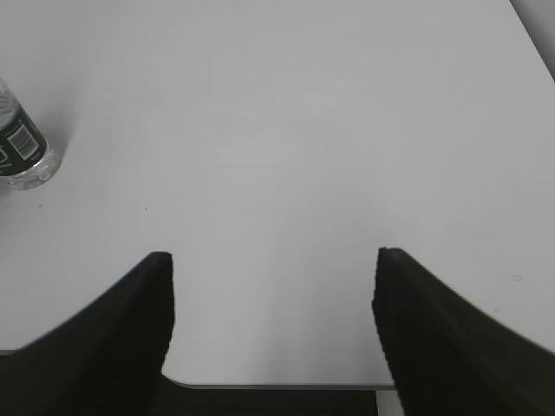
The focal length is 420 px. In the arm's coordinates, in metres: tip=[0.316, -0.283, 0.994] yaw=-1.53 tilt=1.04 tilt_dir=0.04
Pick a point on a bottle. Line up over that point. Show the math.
Bottle: at (29, 162)
Where the gripper would land: (271, 409)
Offset right in the image ~ -0.225 m
Offset up in the image ~ 0.213 m
Image right, in the arm's axes = (cos(yaw), sin(yaw)) = (cos(-1.53), sin(-1.53)) = (0.041, -0.999)
Image up, in the arm's axes = (-sin(yaw), cos(yaw)) = (0.999, 0.041)
Move = offset right * image right + offset up * image up = -0.225 * (0.041, -0.999) + 0.213 * (0.999, 0.041) = (0.204, 0.234) m
Goal = tip + move = (0.316, -0.283) + (0.204, 0.234) = (0.520, -0.049) m
Length of the move = sqrt(0.204**2 + 0.234**2) = 0.310 m
Lined up to begin with (within 0.02 m)? 0.310 >= 0.02, so no
